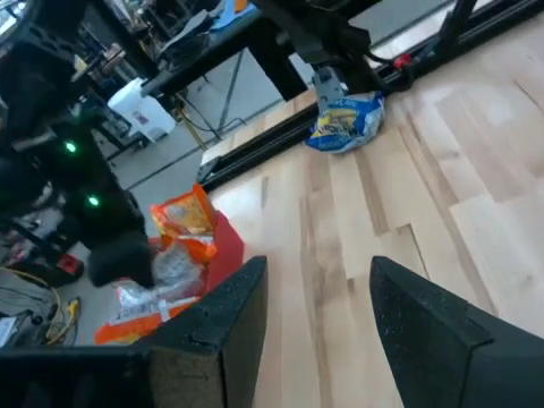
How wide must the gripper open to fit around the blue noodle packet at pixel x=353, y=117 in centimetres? Approximately 11.4 centimetres.
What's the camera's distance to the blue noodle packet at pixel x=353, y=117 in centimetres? Around 57.2 centimetres.
